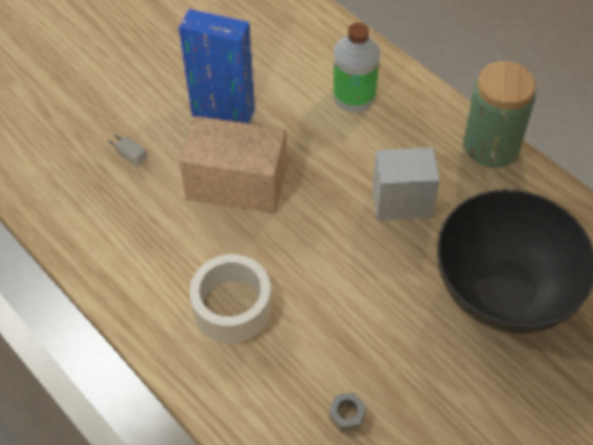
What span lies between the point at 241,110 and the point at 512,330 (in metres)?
0.490

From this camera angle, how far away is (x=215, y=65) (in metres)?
1.265

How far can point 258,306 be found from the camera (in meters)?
1.152

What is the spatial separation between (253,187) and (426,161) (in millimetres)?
230

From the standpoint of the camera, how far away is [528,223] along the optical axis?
1225 mm

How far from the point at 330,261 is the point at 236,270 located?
0.127 metres

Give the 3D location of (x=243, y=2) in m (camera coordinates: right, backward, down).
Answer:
(-0.086, -1.510, -0.357)

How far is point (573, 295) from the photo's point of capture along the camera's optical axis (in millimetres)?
1168

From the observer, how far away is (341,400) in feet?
3.660

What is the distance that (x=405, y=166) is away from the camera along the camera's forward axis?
121.8cm

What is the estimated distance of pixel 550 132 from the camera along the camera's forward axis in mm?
2516

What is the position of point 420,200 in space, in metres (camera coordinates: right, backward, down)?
(0.165, -1.242, -0.029)

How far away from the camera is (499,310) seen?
3.923 feet

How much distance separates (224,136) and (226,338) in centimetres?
26.6
